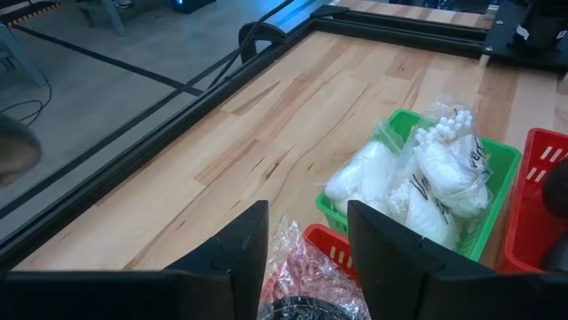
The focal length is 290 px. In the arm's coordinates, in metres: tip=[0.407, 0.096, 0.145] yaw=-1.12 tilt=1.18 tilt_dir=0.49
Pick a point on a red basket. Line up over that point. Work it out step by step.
Red basket: at (533, 230)
Spot straight below the gripper: (316, 292)
Error right in the picture ≈ 0.198 m
Error up in the picture ≈ 0.078 m
Picture right, in the arm's axes = (cos(yaw), sin(yaw)) = (cos(-1.12), sin(-1.12)) = (0.436, -0.900)
Picture up, in the arm's axes = (-sin(yaw), cos(yaw)) = (0.900, 0.436)
Move = error right × picture right + error up × picture up = 0.198 × (0.436, -0.900) + 0.078 × (0.900, 0.436) = (0.157, -0.144) m
New position = tip + move = (0.407, 0.096) + (0.157, -0.144) = (0.564, -0.048) m
Length of the move = √(0.157² + (-0.144)²) = 0.213 m
Lined up already (within 0.02 m)? 0.213 ≥ 0.02, so no
